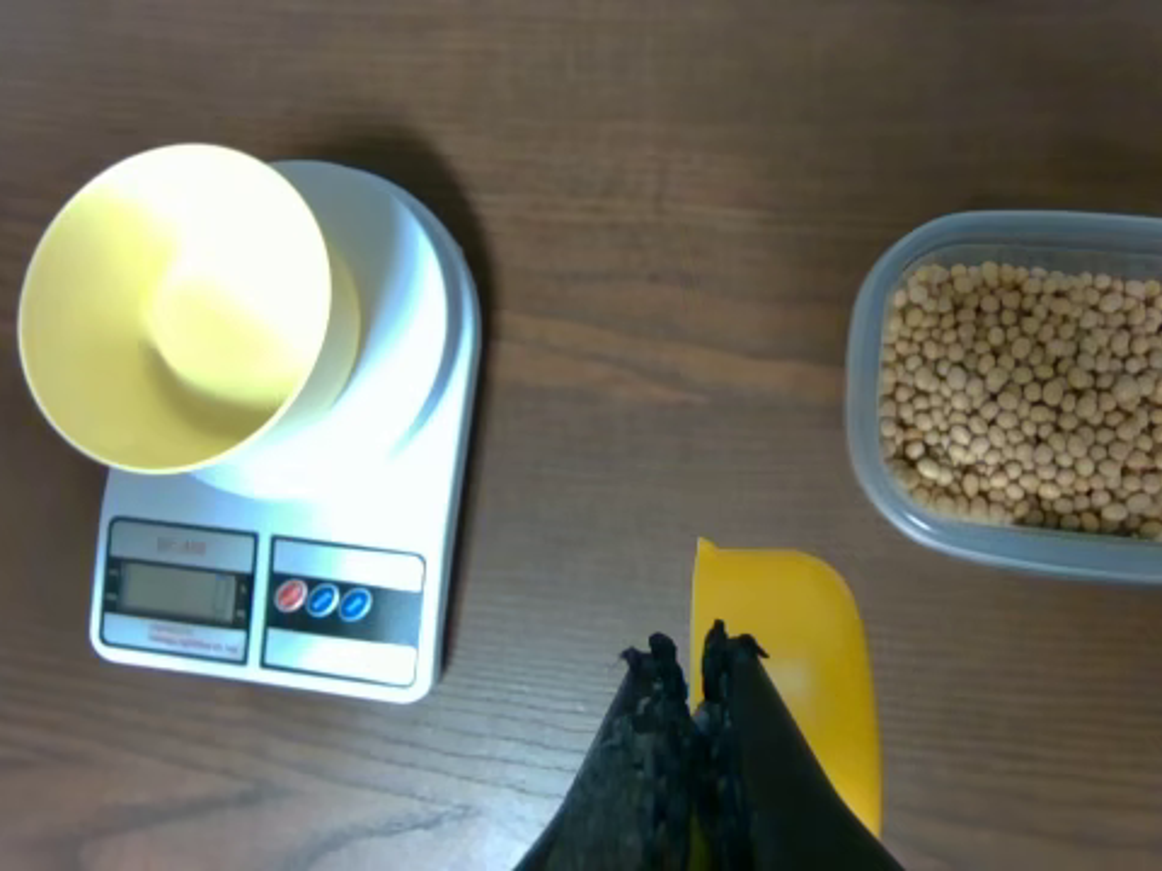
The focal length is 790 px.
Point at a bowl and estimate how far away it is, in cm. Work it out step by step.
Location: (1129, 245)
Endpoints: (1096, 580), (1115, 215)
Size in pixels = √((1115 - 1096)² + (580 - 215)²) = 365 px
Real size ≈ 12.2 cm
Depth = focal length × real size / size in pixels = 790 × 12.2 / 365 = 26.4 cm
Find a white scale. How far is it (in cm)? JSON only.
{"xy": [274, 555], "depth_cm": 32.5}
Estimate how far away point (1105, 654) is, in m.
0.313
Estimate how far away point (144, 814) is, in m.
0.335
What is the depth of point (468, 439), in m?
0.344
